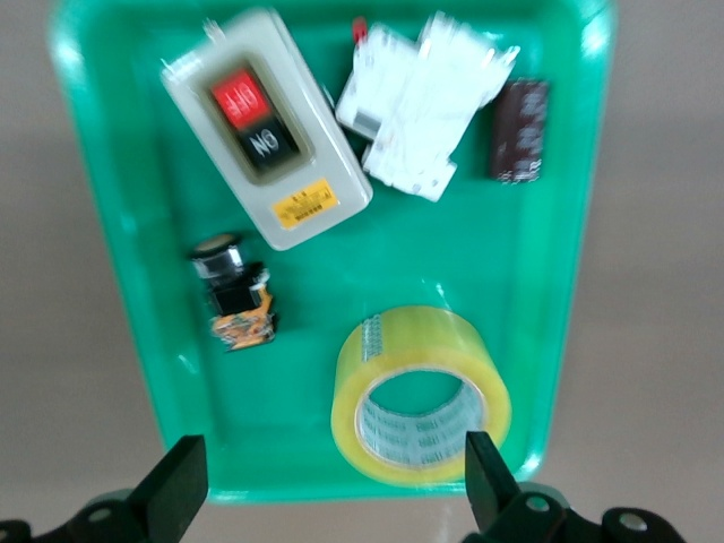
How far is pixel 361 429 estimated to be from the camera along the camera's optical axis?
10.87 inches

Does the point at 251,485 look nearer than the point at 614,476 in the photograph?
Yes

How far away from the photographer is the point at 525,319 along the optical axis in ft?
0.943

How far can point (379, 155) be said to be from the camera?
8.56 inches

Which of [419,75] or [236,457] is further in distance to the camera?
[236,457]

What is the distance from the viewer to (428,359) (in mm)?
251

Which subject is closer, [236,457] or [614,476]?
[236,457]

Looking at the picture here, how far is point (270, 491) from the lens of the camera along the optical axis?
1.052ft

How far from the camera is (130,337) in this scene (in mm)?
299

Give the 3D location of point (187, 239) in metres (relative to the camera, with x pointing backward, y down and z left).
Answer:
(-0.268, -0.023, 0.109)

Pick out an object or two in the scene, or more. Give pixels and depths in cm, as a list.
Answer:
- switch box [267, 139]: 19.8 cm

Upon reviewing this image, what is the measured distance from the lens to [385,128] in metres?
0.212

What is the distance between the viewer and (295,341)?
30.1 cm

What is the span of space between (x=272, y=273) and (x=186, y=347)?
0.077 meters

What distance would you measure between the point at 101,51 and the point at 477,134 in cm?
19.6

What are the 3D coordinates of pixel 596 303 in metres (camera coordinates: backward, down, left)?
(-0.293, 0.018, -0.155)

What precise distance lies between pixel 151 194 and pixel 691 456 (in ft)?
1.443
